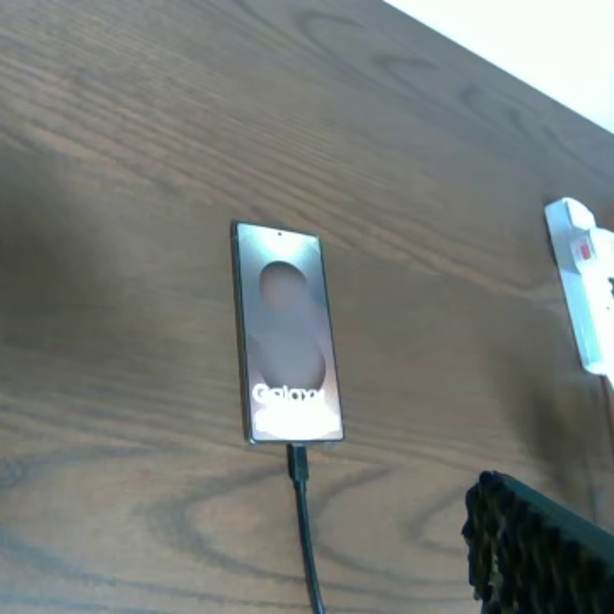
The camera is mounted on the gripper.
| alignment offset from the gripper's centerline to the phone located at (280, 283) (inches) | right 1.5; down 3.6 |
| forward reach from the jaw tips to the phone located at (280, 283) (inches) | 12.1 |
